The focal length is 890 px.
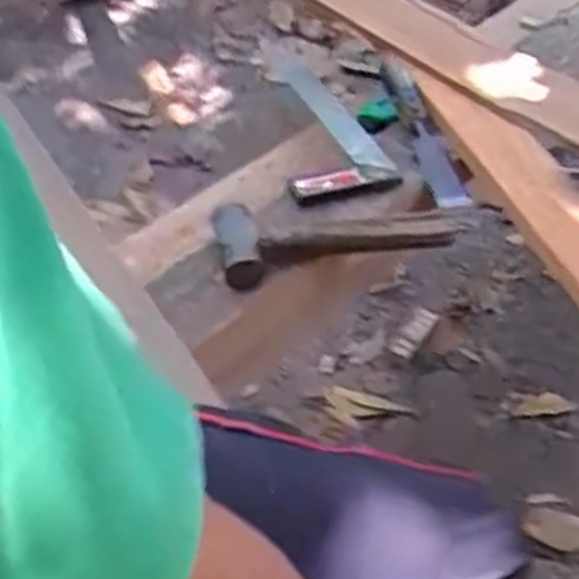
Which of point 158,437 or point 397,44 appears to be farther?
point 397,44

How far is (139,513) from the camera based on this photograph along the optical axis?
0.27 m

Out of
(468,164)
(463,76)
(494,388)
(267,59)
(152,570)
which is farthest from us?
(267,59)

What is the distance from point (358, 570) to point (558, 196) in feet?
1.86

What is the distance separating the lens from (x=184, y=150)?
185.2 cm

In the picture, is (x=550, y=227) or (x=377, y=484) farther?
(x=550, y=227)

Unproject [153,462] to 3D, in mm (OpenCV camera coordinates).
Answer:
(-43, 54, 278)

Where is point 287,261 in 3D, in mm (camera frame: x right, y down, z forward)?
(-1, -26, 844)

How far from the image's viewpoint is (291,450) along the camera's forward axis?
1.640 feet

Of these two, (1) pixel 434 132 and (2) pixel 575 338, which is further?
(2) pixel 575 338

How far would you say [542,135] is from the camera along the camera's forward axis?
1002mm

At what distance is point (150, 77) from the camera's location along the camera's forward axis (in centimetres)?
209.7

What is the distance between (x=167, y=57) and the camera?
6.984 ft

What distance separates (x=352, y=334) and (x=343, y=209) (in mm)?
593

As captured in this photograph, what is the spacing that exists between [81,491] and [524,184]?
756 mm

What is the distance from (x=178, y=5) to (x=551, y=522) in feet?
5.55

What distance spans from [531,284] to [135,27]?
1.30 metres

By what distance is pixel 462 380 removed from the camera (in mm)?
1382

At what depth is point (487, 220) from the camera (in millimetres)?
1591

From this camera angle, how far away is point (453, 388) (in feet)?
4.51

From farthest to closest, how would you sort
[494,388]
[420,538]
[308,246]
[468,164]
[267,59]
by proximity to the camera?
[267,59], [494,388], [468,164], [308,246], [420,538]

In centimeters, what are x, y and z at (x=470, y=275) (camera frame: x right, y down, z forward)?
(32.6, -2.5, 158.8)
